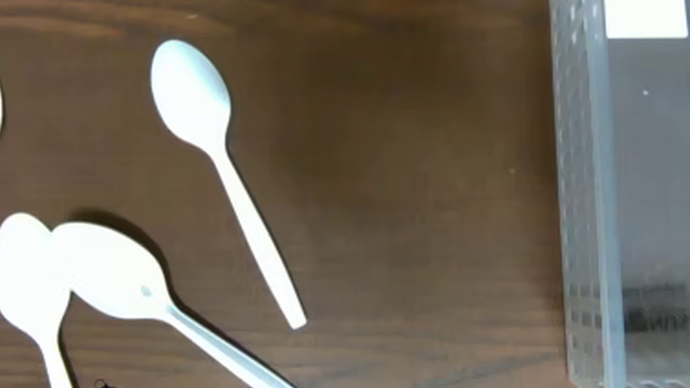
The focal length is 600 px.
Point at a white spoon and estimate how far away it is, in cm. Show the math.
Location: (114, 271)
Edge pixels: (54, 237), (290, 384)
Size in pixels = sqrt((290 - 54)^2 + (384 - 237)^2) = 278 px
Physical size ≈ 14.2 cm
Depth = focal length * physical size / size in pixels = 600 * 14.2 / 278 = 30.6 cm
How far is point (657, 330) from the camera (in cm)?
31.9
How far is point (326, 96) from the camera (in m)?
0.322
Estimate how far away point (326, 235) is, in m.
0.314
